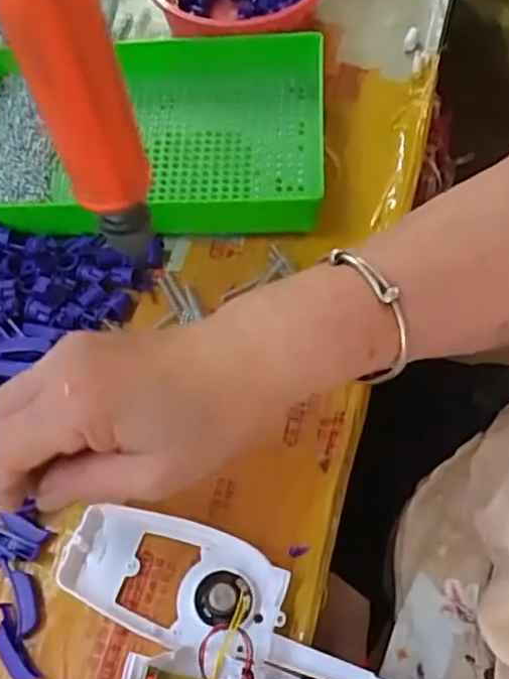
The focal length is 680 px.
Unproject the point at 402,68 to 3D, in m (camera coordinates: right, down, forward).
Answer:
(0.106, -0.196, 0.524)

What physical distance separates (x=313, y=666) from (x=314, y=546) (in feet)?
0.193

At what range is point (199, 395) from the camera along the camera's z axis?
0.864 ft

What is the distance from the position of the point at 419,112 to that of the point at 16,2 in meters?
0.339

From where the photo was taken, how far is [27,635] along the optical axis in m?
0.323

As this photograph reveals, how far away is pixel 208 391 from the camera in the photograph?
265 millimetres

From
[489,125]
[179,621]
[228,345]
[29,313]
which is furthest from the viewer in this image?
[489,125]

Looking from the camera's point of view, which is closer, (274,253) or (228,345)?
(228,345)

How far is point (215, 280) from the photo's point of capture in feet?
1.415

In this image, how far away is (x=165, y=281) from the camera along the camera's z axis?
17.01 inches

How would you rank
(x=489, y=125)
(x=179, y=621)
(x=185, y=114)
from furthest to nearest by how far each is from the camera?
(x=489, y=125), (x=185, y=114), (x=179, y=621)

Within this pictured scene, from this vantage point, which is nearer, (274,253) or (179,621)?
(179,621)

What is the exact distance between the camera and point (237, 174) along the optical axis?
1.512 ft

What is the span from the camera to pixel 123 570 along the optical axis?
33.9 cm

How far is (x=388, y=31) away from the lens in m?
0.540

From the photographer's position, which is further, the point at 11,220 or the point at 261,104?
the point at 261,104

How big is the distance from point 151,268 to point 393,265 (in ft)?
0.606

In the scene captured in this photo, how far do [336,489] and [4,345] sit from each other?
0.206 metres

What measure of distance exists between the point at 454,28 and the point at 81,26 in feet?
1.592

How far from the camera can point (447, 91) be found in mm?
644

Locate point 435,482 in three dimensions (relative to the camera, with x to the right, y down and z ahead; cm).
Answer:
(10.2, 8.2, 39.0)

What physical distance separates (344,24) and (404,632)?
1.432ft

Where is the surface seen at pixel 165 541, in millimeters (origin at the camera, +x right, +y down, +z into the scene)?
(-48, 108, 351)
